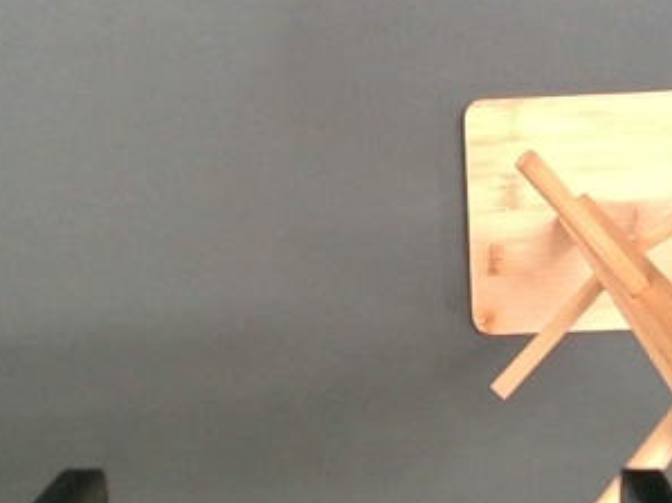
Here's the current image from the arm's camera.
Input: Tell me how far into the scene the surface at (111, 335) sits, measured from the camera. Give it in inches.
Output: Roughly 25.2in.
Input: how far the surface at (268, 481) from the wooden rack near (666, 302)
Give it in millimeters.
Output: Roughly 396mm.
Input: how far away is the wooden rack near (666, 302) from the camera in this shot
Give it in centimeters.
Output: Roughly 32.9cm.
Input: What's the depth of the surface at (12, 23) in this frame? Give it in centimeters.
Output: Roughly 59.9cm.
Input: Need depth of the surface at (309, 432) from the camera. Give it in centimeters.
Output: Roughly 64.0cm.
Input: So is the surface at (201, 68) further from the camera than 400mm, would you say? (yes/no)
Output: Yes.
